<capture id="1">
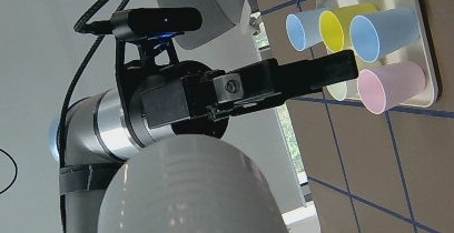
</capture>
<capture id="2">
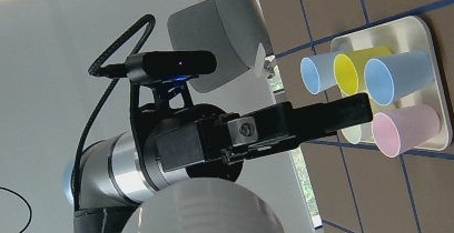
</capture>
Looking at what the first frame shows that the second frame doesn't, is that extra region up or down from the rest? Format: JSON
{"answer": "down"}
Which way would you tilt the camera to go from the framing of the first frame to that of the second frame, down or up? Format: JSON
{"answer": "up"}
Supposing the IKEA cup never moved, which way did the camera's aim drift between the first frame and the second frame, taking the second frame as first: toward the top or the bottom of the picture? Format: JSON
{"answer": "the bottom"}
